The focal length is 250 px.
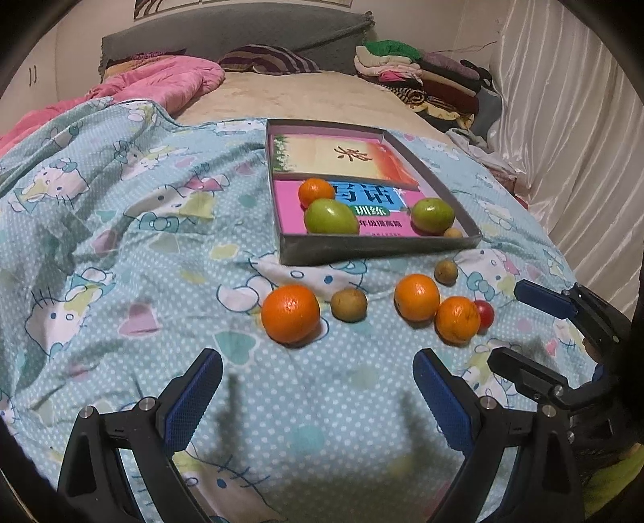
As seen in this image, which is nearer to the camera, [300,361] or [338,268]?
[300,361]

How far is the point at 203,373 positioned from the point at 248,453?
6.3 cm

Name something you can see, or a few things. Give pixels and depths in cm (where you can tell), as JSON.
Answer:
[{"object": "white curtain", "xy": [572, 141]}, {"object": "small brown fruit", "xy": [453, 232], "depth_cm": 23.7}, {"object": "Hello Kitty blanket", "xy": [121, 241], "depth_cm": 18.3}, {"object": "grey shallow box", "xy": [378, 252], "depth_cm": 21.6}, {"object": "red tomato", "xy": [484, 315], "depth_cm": 19.3}]

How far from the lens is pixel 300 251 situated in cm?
19.8

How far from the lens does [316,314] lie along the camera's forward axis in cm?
16.2

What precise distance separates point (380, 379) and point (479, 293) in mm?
150

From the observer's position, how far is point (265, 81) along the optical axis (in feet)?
2.619

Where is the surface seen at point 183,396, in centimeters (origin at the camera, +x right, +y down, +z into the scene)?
(-4.8, 4.1, 7.1)

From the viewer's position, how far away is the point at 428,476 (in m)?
0.117

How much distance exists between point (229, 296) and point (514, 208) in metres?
0.544

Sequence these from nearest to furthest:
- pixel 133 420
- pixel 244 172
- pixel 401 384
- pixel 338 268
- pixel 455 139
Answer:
1. pixel 133 420
2. pixel 401 384
3. pixel 338 268
4. pixel 244 172
5. pixel 455 139

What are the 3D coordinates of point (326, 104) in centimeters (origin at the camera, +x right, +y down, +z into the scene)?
(1.9, -51.1, 58.0)

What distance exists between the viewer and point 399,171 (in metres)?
0.329

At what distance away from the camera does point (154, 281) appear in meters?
0.155

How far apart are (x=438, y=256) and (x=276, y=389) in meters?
0.194

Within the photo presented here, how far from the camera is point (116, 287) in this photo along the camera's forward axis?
0.162 m

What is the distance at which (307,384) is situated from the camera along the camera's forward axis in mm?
147

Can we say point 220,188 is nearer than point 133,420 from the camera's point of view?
No
